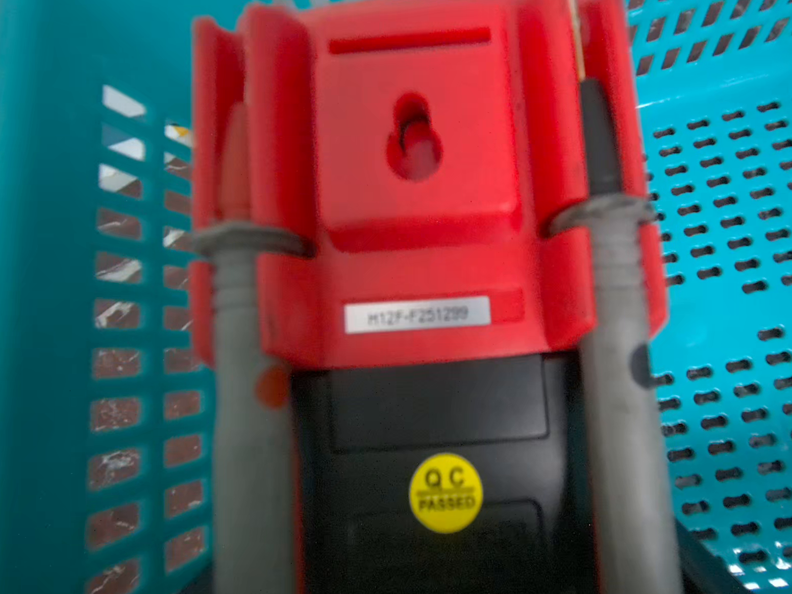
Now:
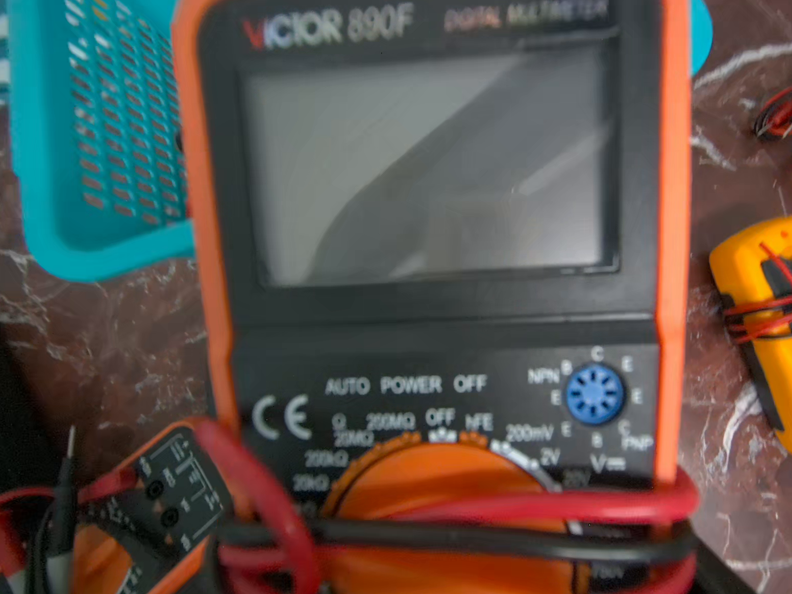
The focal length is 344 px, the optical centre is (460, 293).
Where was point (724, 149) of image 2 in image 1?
out of view
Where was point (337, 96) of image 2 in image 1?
out of view
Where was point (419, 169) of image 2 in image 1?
out of view
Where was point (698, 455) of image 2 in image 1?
out of view
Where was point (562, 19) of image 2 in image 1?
out of view
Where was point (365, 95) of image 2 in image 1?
out of view
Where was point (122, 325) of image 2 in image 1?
out of view
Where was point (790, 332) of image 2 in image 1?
out of view
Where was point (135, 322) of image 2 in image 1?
out of view
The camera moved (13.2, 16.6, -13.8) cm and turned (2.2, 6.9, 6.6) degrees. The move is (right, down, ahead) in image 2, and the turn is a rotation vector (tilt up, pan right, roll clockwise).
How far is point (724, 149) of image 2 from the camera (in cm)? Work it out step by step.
Same point in image 1: out of view, so can't triangulate
Estimated depth ≈ 27.7 cm
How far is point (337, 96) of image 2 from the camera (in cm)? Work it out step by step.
Same point in image 1: out of view, so can't triangulate
Estimated depth ≈ 6.0 cm
